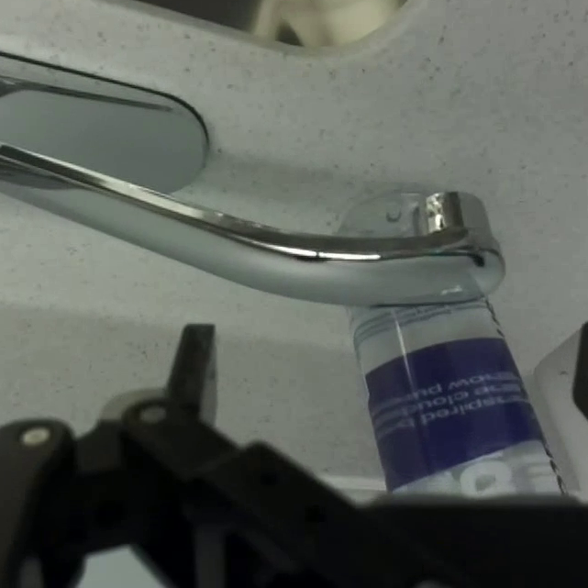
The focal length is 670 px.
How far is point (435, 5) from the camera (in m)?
0.288
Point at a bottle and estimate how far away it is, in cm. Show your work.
Pixel: (454, 421)
Edge pixels: (371, 421), (523, 384)
Apparent size = √((523 - 371)² + (421 - 384)²) = 156 px
Real size ≈ 7.4 cm
Depth = focal length · real size / apparent size = 670 · 7.4 / 156 = 31.8 cm
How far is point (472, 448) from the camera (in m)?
0.303
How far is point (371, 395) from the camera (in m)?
0.341
